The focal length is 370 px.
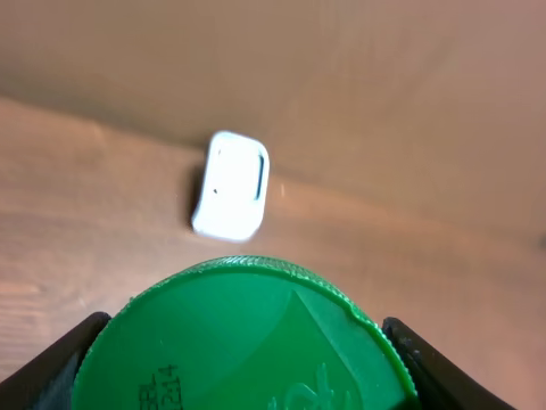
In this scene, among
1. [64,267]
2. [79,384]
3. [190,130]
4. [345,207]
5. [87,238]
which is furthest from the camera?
[345,207]

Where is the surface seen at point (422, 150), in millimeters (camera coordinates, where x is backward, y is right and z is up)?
(-643, 249, 91)

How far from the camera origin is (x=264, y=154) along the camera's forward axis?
538mm

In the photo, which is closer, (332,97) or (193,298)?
(193,298)

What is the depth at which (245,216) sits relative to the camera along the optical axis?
506 mm

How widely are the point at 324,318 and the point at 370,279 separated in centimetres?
60.1

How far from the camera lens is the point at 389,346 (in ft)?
0.222

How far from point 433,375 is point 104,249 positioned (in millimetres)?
449

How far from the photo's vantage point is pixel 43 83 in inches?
19.25

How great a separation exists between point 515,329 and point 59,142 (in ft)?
2.891

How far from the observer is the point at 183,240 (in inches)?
19.87

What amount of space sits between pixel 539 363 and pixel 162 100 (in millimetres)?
836

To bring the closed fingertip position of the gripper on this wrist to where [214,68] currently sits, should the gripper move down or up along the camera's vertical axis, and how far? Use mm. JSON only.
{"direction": "up", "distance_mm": 213}

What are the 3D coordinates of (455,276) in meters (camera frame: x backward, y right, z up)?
(-0.754, 0.356, -0.139)

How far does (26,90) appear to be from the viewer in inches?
19.44

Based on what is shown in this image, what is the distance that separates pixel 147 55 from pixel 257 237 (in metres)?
0.298

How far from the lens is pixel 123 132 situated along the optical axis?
54.4cm

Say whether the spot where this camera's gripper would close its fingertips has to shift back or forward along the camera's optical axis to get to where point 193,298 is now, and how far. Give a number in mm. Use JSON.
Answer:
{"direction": "back", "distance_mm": 28}

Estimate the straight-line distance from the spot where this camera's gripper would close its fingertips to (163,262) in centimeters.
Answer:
40.6

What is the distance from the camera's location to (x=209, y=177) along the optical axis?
491 millimetres

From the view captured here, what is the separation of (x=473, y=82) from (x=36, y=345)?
629mm

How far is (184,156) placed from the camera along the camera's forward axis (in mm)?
578

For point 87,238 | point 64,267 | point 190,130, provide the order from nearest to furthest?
point 64,267, point 87,238, point 190,130

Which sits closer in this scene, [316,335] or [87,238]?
[316,335]

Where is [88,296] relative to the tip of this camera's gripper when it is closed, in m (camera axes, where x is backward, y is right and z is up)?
(-0.316, -0.205, -0.072)

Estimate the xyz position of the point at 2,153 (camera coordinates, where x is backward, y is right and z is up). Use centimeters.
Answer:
(-44.1, -34.5, 6.6)

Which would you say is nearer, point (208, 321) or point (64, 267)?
point (208, 321)
